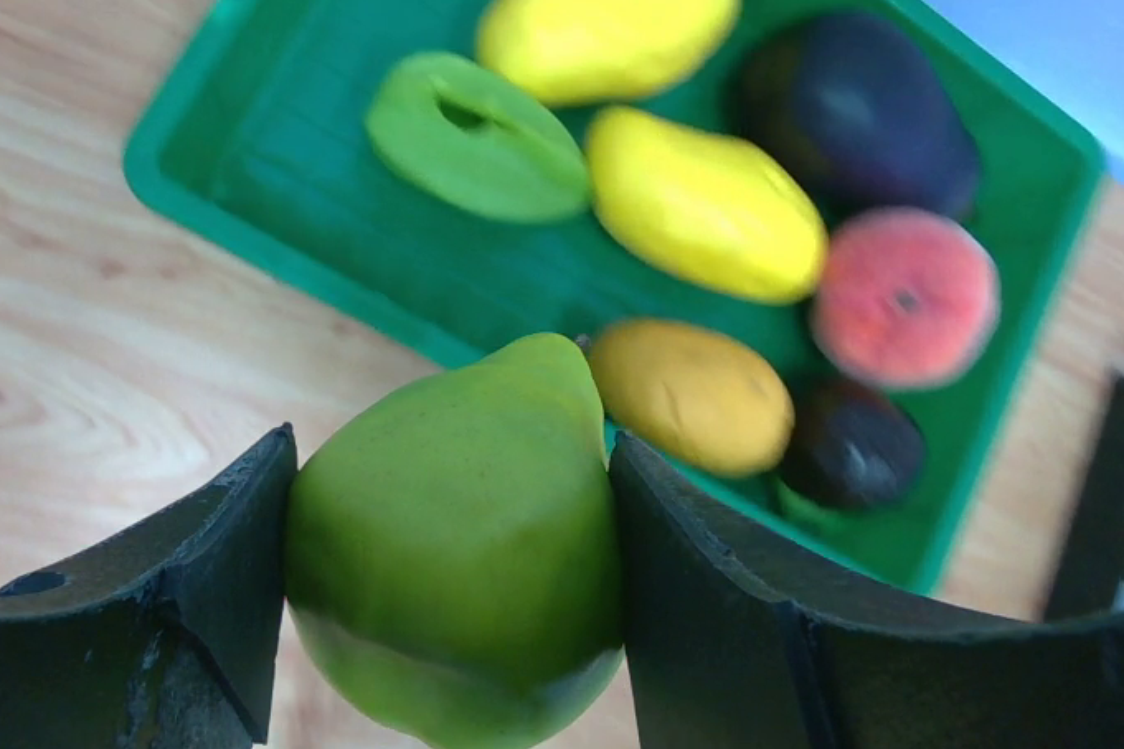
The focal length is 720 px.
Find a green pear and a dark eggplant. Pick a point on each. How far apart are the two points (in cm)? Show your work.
Green pear: pixel (454, 560), depth ≈ 11.0 cm
Dark eggplant: pixel (862, 113), depth ≈ 29.4 cm
Gap in the image plane ≈ 21.4 cm
Depth gap = 29.4 − 11.0 = 18.4 cm
Total distance = √(gap in the image plane² + depth gap²) = √(21.4² + 18.4²) = 28.2 cm
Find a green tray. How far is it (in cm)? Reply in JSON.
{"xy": [268, 147], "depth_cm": 30.8}
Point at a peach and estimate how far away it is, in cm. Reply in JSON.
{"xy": [905, 299], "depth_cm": 30.2}
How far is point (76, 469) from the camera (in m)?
0.29
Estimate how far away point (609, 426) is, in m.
0.29
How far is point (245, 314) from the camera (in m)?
0.30
